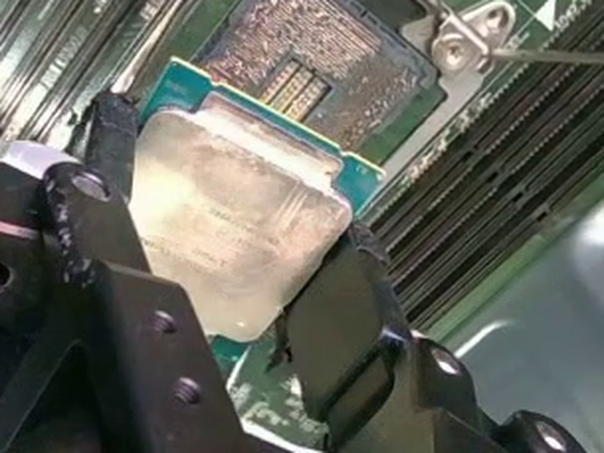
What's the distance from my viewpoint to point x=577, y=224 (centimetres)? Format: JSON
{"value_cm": 23.8}
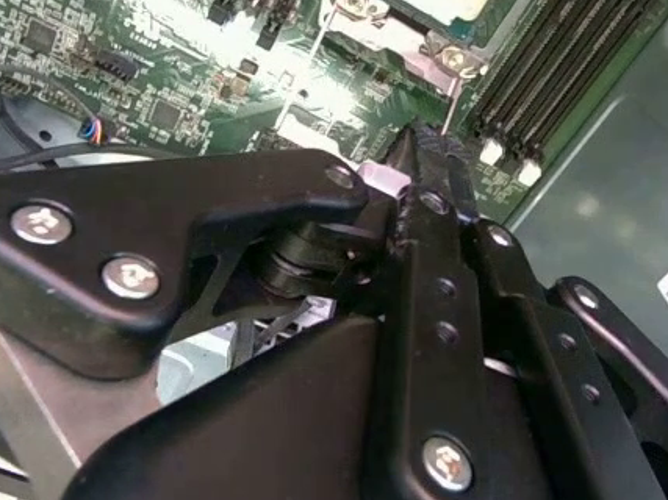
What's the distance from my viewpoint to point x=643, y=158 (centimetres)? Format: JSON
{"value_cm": 21.8}
